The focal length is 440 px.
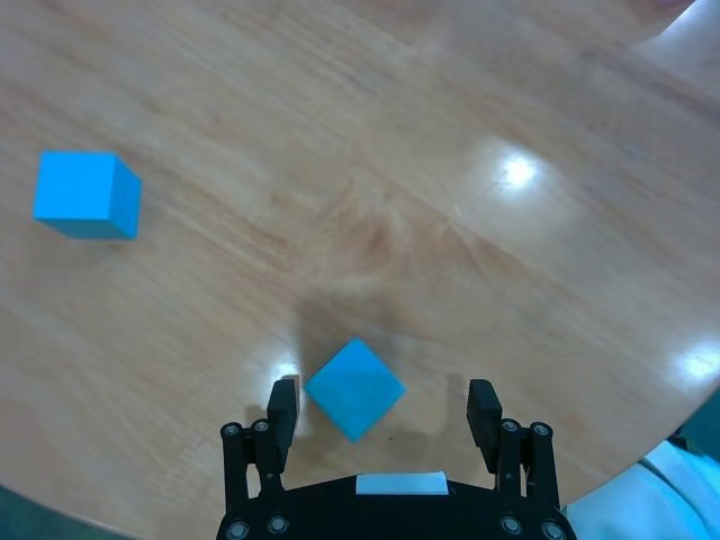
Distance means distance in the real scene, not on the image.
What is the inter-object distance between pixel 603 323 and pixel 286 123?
0.19 meters

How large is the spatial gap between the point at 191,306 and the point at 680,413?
24.5 centimetres

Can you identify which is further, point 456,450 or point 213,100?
point 213,100

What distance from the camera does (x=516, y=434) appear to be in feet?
0.46

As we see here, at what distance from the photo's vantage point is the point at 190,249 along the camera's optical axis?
0.695ft

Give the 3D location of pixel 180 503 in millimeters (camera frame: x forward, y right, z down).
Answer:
(189, -75, 99)

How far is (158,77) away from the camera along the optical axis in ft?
0.75

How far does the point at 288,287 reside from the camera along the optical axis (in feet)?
0.70

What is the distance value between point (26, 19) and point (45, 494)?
23.3 cm

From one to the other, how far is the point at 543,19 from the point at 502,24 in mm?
26

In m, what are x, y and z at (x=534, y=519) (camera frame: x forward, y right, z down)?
(0.097, 0.040, 0.054)

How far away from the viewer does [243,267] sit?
21.2 cm

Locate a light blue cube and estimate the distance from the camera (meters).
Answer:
(354,388), 0.182 meters

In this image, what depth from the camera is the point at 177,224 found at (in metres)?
0.21

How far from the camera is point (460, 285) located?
0.22 metres

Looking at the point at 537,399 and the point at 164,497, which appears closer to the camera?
the point at 164,497

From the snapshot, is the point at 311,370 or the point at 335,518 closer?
the point at 335,518

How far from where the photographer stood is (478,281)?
0.727 ft
